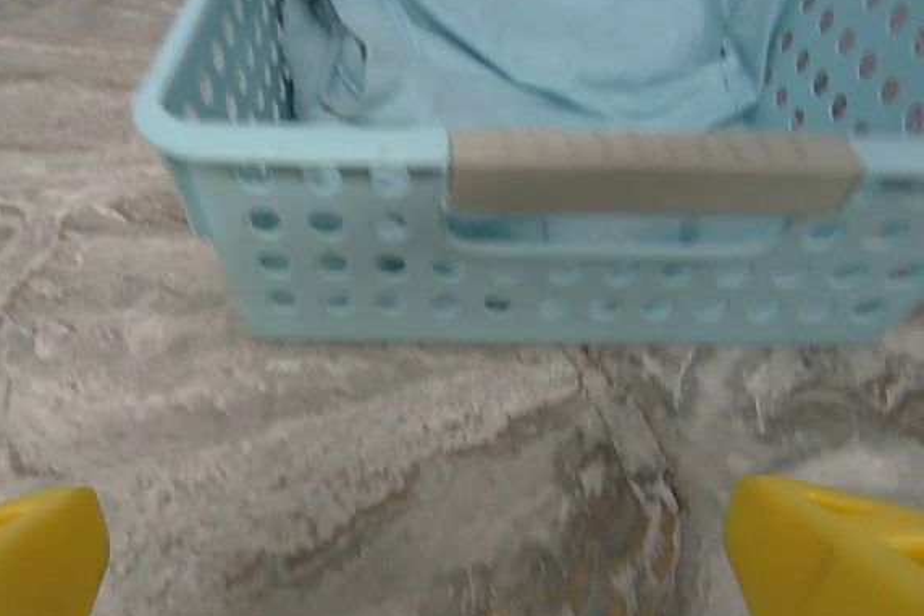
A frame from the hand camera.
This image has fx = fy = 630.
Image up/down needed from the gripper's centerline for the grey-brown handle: up
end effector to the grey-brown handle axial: 45mm
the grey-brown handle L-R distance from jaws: 45mm to the right
